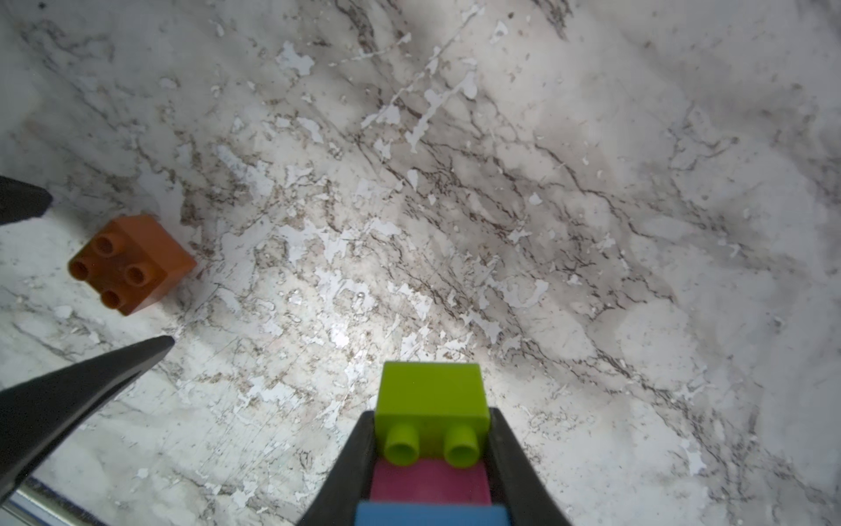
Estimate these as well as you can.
(1) Can the hand, opened 5 cm, get around the lime green brick? (yes/no)
Solution: Yes.
(2) What's the distance to the lime green brick from the camera position? Round it. Tell me briefly.
Solution: Close to 8 cm.
